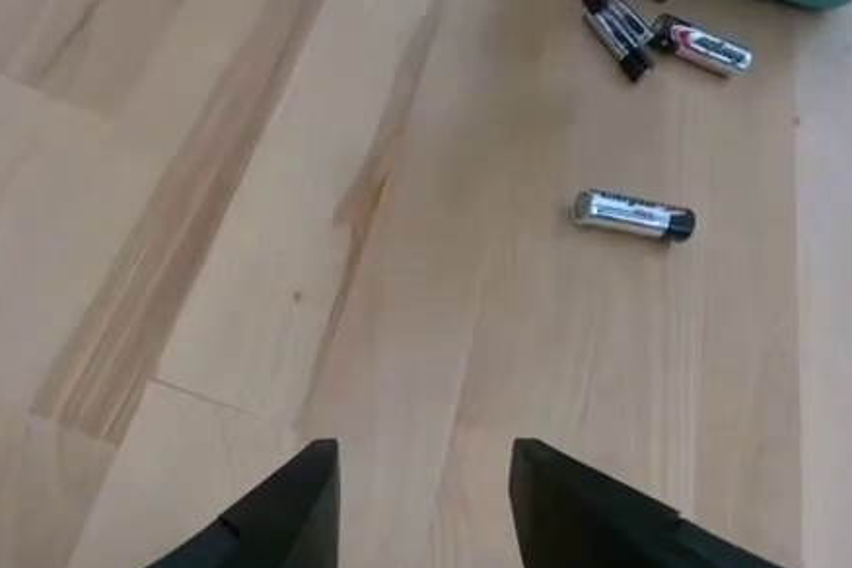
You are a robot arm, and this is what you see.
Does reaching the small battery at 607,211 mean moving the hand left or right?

Right

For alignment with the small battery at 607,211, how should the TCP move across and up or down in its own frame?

85 mm right, 20 mm up

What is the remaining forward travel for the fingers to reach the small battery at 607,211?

159 mm

